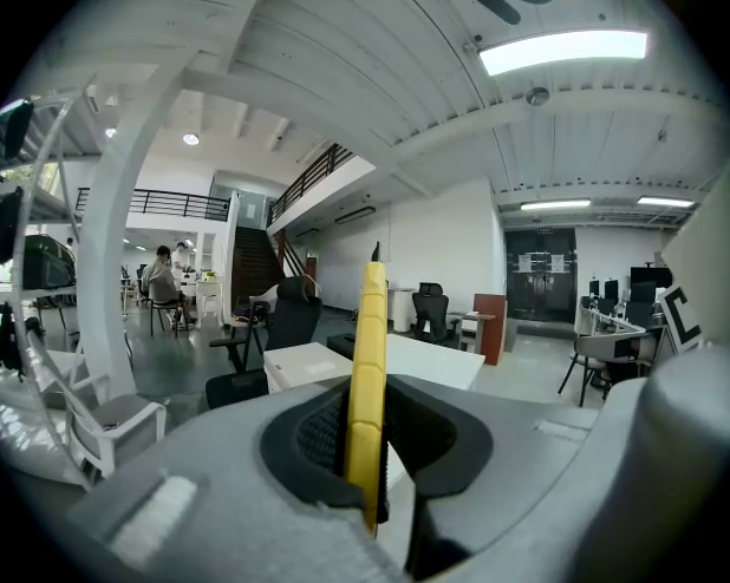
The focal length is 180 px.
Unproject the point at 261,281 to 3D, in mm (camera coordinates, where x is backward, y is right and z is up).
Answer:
(-3990, -2518, 235)

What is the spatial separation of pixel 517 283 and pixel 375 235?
12.783 ft

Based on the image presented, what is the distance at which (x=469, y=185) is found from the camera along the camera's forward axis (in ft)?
7.674

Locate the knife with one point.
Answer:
(366, 381)

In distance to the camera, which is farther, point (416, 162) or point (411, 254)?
point (411, 254)

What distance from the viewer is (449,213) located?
2.623 meters

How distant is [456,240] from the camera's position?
8.452 feet

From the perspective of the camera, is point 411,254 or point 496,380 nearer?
point 496,380

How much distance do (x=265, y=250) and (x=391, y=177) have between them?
4.079 metres

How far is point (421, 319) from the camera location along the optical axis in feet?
7.862

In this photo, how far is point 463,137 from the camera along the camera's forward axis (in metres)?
1.514

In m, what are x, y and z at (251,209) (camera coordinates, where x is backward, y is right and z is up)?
(-6.025, -4.565, 3.256)

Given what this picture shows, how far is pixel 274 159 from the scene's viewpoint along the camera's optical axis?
5626mm

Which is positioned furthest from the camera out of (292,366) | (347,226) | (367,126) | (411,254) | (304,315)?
(347,226)

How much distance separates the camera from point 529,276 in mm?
3554

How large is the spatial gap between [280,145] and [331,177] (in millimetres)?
4924

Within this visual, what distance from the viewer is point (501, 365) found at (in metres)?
2.039

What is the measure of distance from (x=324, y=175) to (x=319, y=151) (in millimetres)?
3413
